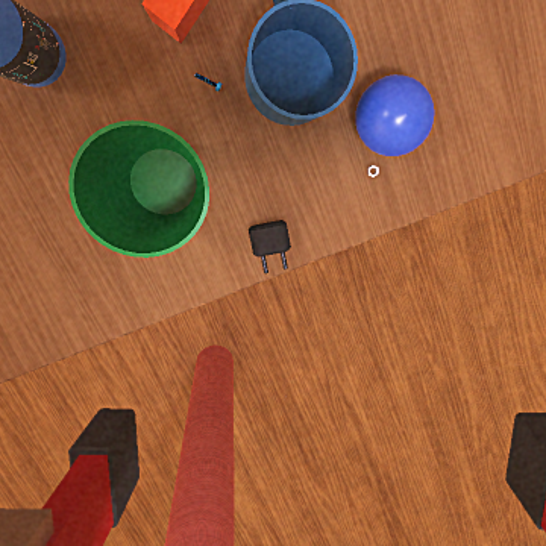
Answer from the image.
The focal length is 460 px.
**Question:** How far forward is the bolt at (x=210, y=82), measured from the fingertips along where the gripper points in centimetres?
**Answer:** 32.6 centimetres.

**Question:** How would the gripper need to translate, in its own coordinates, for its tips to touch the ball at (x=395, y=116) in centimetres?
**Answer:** About 7.6 centimetres to the right, 10.1 centimetres up and 28.4 centimetres forward.

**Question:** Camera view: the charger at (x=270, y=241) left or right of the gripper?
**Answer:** The charger at (x=270, y=241)? left.

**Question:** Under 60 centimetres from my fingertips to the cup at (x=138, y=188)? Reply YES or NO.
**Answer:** YES

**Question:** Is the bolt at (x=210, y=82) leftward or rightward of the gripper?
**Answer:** Confirmed: left.

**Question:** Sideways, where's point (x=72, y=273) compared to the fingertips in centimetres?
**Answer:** Approximately 21.0 centimetres to the left.

